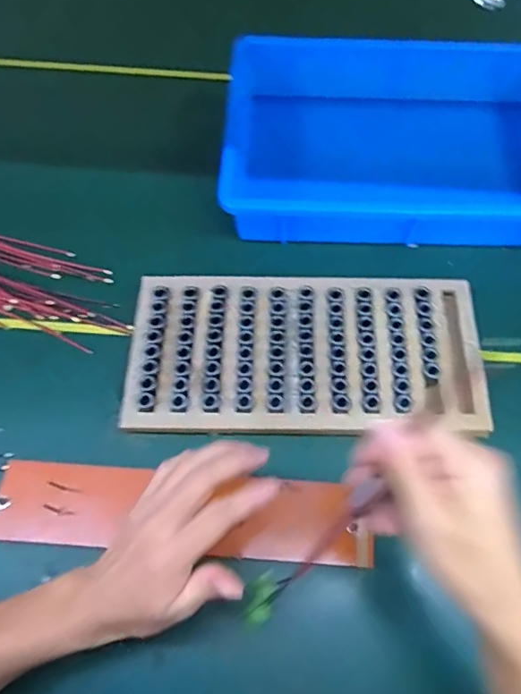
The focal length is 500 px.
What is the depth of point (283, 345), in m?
0.52
